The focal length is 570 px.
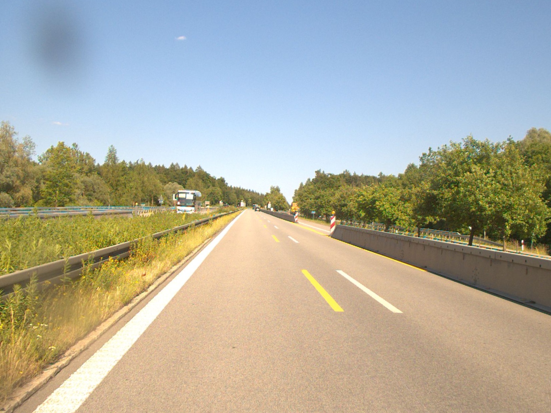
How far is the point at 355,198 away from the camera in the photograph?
62308 millimetres

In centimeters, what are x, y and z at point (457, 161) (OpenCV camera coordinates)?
(976, -232, 3104)

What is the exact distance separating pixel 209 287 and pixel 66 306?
4.44 m

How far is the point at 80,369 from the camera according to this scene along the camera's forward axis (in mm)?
5398

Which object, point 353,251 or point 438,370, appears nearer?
point 438,370

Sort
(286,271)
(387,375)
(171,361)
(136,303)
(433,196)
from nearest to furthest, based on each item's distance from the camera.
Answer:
(387,375) < (171,361) < (136,303) < (286,271) < (433,196)

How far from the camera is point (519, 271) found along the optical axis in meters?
10.3

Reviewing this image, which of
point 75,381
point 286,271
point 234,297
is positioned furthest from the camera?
point 286,271

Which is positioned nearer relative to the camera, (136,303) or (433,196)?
(136,303)

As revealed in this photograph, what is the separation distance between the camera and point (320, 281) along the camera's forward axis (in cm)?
1254

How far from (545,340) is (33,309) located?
235 inches

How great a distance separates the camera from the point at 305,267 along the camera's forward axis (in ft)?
50.9

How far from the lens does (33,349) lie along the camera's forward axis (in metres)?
4.94

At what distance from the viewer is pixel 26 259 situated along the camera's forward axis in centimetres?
671

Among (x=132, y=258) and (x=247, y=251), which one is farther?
(x=247, y=251)

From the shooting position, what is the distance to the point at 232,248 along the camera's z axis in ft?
70.4

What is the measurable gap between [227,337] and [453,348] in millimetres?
2637

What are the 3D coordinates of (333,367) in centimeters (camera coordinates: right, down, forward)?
(57, 153, 573)

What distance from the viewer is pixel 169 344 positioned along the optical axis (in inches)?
255

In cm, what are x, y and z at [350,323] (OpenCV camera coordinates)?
(102, 153, 789)

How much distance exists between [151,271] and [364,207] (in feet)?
140

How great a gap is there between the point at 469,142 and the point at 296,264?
58.6 ft

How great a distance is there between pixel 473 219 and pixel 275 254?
16006 millimetres
